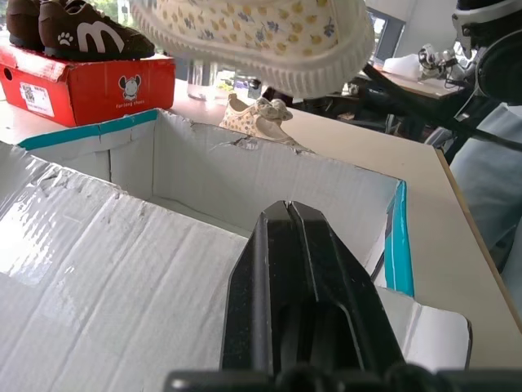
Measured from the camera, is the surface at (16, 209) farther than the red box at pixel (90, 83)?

No

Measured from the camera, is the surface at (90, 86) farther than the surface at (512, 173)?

No

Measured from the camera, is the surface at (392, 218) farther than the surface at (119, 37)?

No

